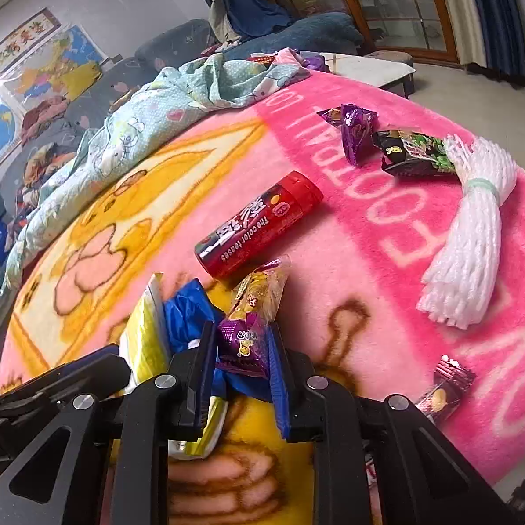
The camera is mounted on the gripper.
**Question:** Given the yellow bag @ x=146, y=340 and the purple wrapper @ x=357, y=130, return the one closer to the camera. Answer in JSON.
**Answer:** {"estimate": "yellow bag"}

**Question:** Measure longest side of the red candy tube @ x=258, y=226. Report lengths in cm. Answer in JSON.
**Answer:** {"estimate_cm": 9.1}

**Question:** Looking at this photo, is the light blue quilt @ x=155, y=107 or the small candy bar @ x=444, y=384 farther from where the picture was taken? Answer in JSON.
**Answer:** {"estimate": "light blue quilt"}

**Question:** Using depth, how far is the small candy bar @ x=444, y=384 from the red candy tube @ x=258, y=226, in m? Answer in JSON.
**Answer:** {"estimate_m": 0.138}

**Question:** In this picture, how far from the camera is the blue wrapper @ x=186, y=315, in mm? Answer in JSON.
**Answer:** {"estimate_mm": 145}

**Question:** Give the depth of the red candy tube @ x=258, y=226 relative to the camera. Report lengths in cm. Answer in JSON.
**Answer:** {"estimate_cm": 17.1}

